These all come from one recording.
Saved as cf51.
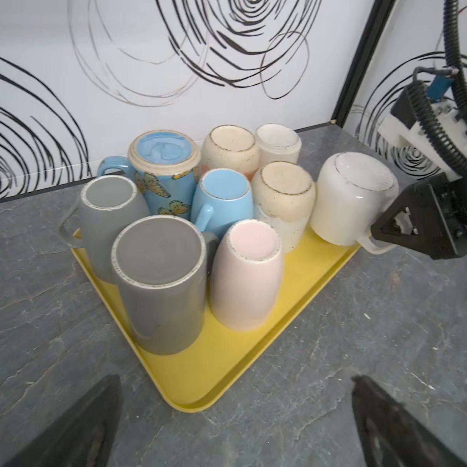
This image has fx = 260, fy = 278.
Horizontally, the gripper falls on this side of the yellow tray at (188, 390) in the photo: right
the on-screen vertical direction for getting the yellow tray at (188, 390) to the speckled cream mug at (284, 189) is up
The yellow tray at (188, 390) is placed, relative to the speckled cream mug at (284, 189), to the left in this shot.
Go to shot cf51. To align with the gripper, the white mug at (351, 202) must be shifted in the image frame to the left.
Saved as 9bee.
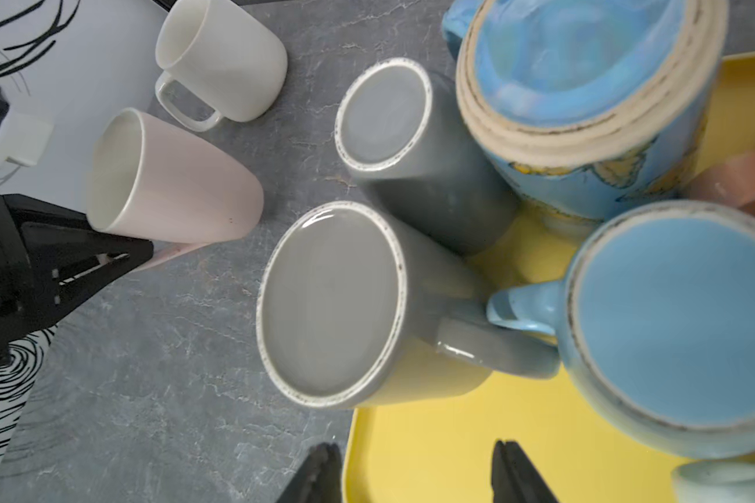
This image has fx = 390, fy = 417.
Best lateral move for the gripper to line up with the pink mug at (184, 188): left.
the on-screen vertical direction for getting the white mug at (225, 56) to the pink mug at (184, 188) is down
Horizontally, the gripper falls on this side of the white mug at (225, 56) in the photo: right
